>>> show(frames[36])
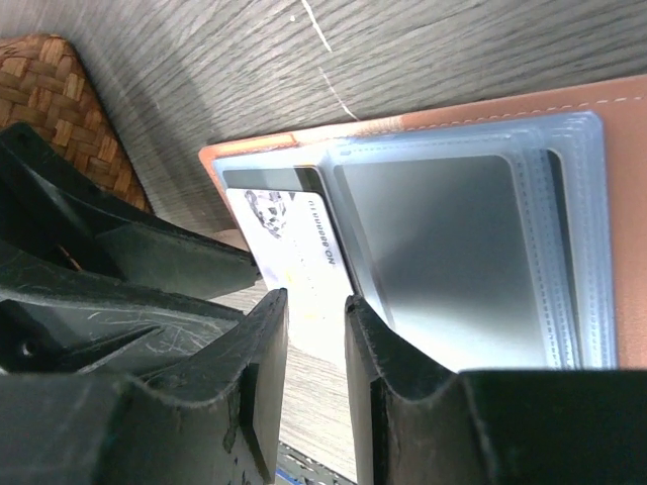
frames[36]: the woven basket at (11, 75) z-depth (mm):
196
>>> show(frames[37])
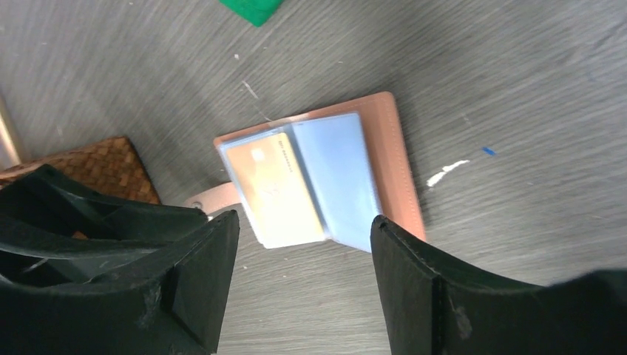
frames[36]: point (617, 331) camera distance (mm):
100
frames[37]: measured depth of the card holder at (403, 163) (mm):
201
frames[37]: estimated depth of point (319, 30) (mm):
195
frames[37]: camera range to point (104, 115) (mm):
334
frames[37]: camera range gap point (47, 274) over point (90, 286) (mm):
110
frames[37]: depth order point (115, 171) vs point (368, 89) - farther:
point (115, 171)
